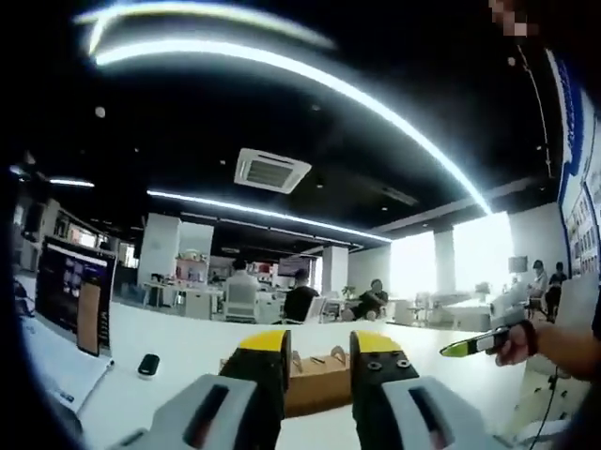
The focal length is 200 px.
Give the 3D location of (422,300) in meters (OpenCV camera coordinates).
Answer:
(2.392, 1.333, 3.838)

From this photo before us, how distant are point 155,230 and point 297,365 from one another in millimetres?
5288

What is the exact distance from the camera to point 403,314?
3.919 m

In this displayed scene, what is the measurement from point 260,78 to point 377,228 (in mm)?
4423

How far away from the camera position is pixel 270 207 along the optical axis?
13.517 ft

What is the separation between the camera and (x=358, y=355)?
0.082 metres

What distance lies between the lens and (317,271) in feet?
18.264

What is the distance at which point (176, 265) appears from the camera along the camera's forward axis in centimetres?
321.4

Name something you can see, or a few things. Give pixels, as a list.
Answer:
- small dark mouse [147,365]
- laptop [73,305]

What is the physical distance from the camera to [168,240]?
389.0 centimetres

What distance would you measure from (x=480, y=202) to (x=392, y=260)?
307.4cm

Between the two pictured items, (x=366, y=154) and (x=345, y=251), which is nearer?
(x=366, y=154)

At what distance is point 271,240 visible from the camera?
522.0 centimetres

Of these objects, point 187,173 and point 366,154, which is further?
point 187,173

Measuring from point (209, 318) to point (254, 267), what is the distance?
7.795ft

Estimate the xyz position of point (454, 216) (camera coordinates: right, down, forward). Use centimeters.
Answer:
(320.2, -57.5, 369.8)

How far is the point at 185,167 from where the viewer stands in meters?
2.576

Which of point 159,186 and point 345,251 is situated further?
point 345,251
